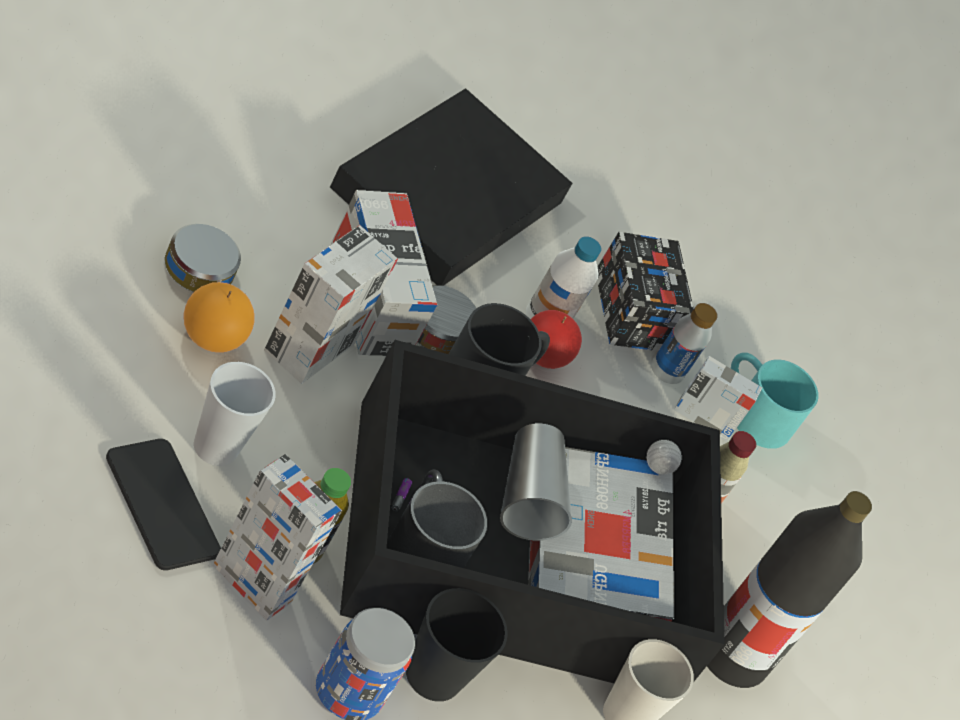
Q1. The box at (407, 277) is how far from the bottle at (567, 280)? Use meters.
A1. Roughly 0.21 m in a straight line.

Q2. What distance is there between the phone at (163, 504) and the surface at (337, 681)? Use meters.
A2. roughly 0.29 m

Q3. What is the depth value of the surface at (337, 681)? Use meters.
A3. Around 2.51 m.

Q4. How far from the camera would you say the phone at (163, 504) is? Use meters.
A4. It's about 2.62 m away.

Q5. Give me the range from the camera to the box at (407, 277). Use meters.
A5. 2.83 m, roughly.

